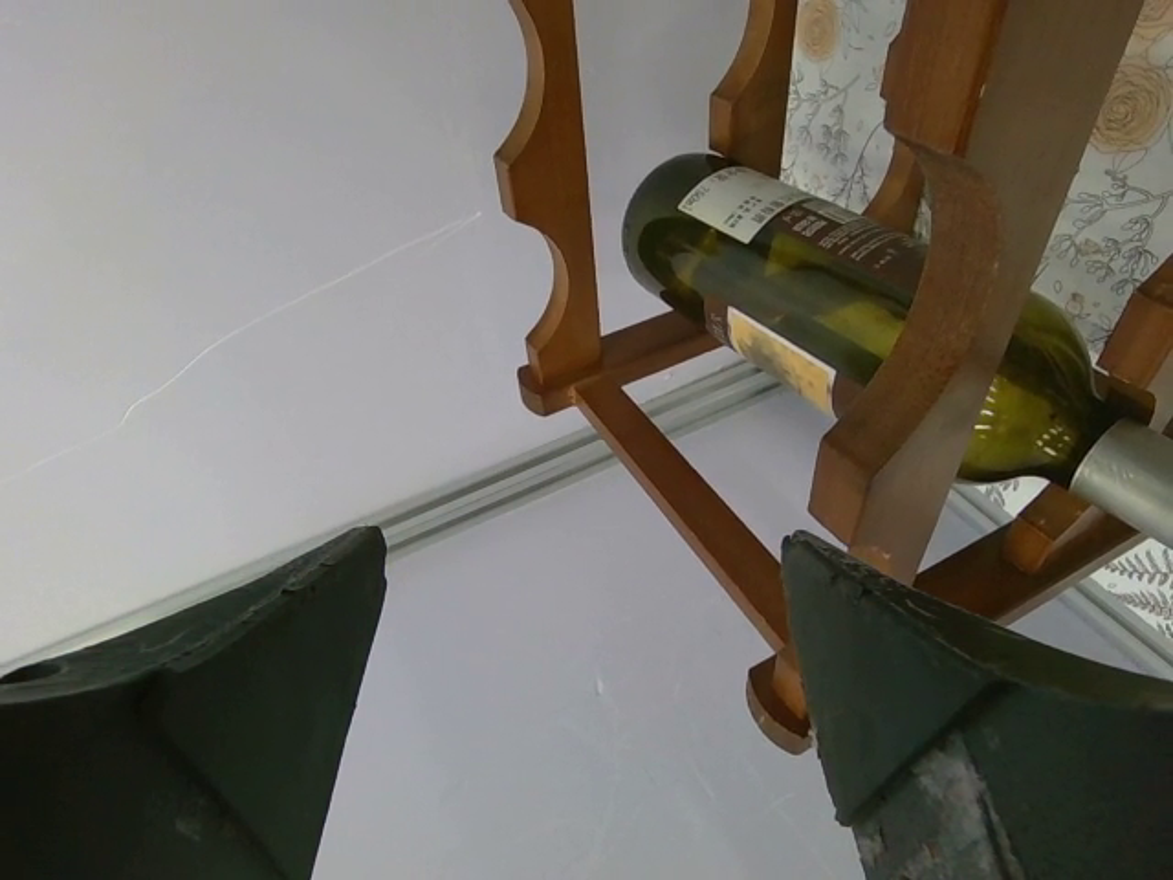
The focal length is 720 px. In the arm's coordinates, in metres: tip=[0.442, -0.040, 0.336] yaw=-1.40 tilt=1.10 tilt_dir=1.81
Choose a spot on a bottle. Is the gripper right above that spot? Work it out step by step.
Bottle: pixel (803, 285)
Going straight down, the gripper lands at: (838, 428)
Gap right in the image: about -0.092 m
Gap up in the image: about -0.054 m (as if seen from straight overhead; perspective puts the point's pixel above the landing spot)
Image right, in the arm's axes = (cos(yaw), sin(yaw)) = (cos(-1.40), sin(-1.40)) = (0.170, -0.985)
Image up, in the arm's axes = (-sin(yaw), cos(yaw)) = (0.985, 0.170)
Move = gap right * image right + gap up * image up = -0.092 * (0.170, -0.985) + (-0.054) * (0.985, 0.170) = (-0.069, 0.081) m
Goal = tip + move = (0.442, -0.040) + (-0.069, 0.081) = (0.373, 0.041) m
Distance to move = sqrt((-0.069)^2 + 0.081^2) = 0.106 m
Lined up (within 0.02 m)? 0.106 >= 0.02, so no
